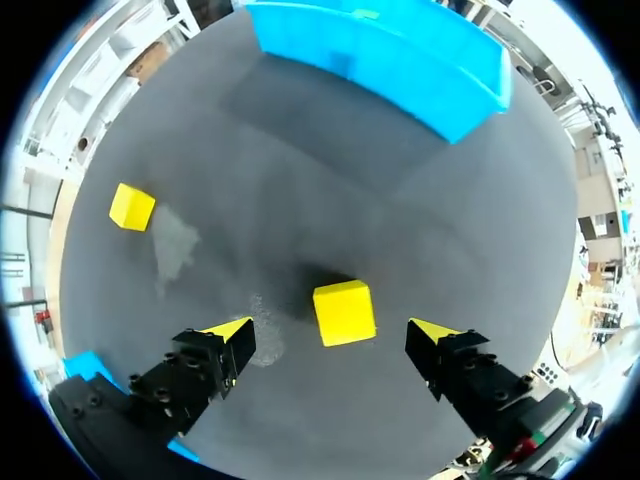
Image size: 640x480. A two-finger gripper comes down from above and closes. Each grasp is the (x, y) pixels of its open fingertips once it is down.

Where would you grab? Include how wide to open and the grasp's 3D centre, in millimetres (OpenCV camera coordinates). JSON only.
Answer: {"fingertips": [[301, 314], [380, 298]], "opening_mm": 53, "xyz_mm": [7, 40, 131]}

